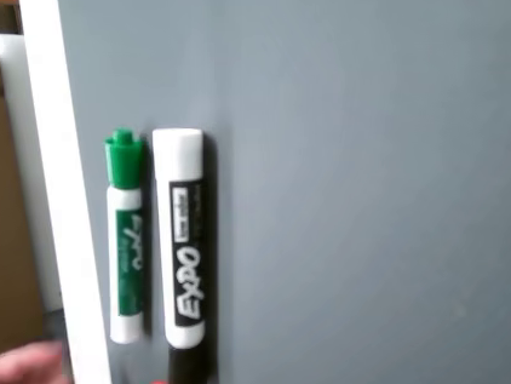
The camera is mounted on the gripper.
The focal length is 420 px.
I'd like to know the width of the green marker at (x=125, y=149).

1.8cm

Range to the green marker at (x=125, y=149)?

20.7cm

